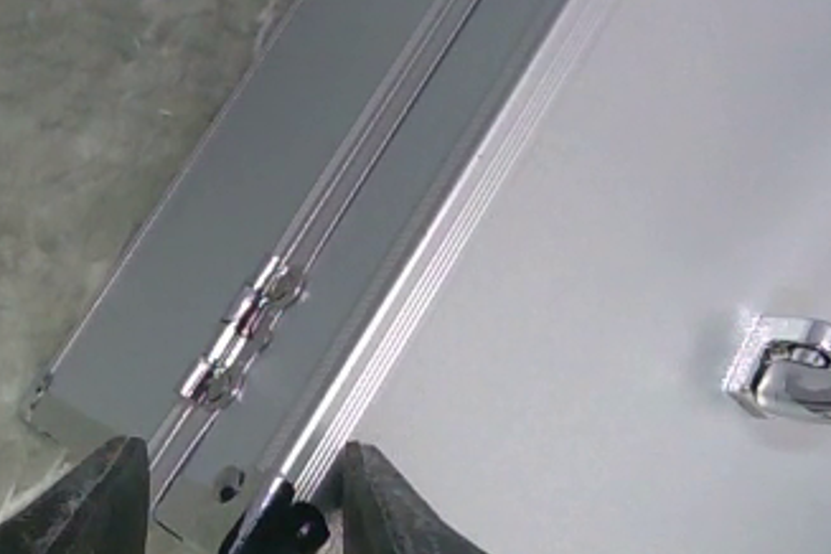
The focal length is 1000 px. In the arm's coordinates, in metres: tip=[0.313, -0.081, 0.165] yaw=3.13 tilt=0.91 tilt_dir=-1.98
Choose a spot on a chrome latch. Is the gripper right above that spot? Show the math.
Chrome latch: pixel (214, 382)
Going straight down, the gripper lands at: (290, 469)
Error right in the image ≈ -0.002 m
Error up in the image ≈ 0.012 m
Image right, in the arm's axes = (cos(yaw), sin(yaw)) = (cos(3.13), sin(3.13)) = (-1.000, 0.012)
Image up, in the arm's axes = (-sin(yaw), cos(yaw)) = (-0.012, -1.000)
Move = error right × image right + error up × image up = -0.002 × (-1.000, 0.012) + 0.012 × (-0.012, -1.000) = (0.002, -0.012) m
Goal = tip + move = (0.313, -0.081) + (0.002, -0.012) = (0.315, -0.093) m
Distance to move = √(0.002² + (-0.012)²) = 0.012 m
Lined up (within 0.02 m)? 0.012 < 0.02, so yes
